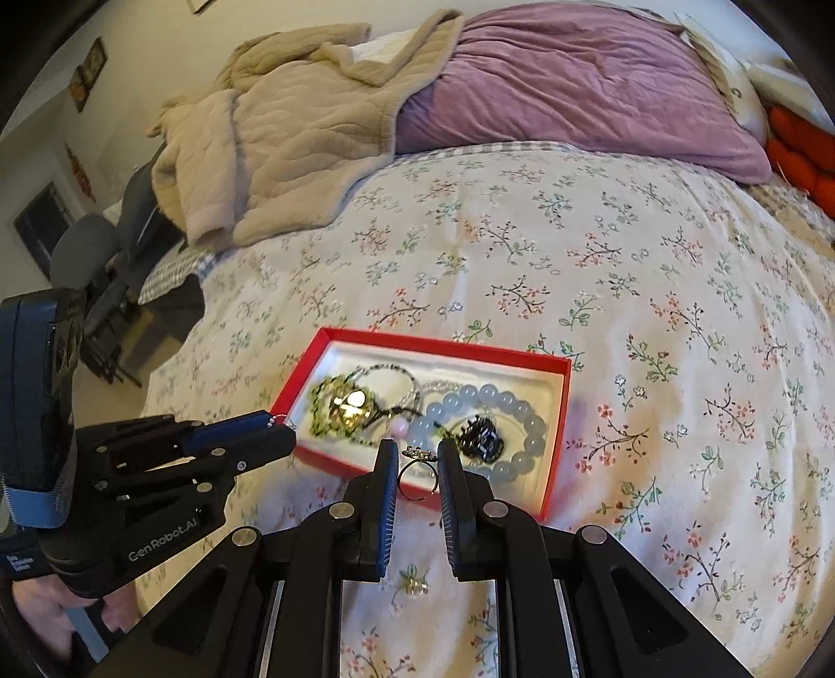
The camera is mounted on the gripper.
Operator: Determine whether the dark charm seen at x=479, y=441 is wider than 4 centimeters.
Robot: No.
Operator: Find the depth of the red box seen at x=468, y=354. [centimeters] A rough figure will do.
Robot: Approx. 20 centimeters.
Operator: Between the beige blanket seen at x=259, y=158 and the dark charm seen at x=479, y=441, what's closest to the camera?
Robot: The dark charm.
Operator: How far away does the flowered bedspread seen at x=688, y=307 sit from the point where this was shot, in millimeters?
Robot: Approx. 213 millimeters.
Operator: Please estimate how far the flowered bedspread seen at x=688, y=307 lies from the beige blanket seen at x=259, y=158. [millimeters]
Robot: Approx. 800 millimeters.
